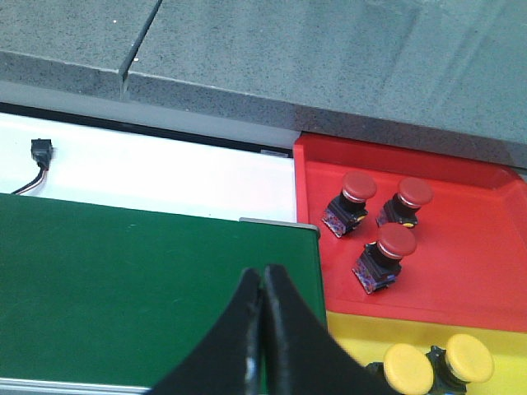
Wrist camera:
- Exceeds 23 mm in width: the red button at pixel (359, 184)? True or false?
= True.
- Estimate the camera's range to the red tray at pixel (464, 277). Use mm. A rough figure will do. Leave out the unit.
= 468
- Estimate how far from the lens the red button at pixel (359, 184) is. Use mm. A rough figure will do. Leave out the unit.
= 430
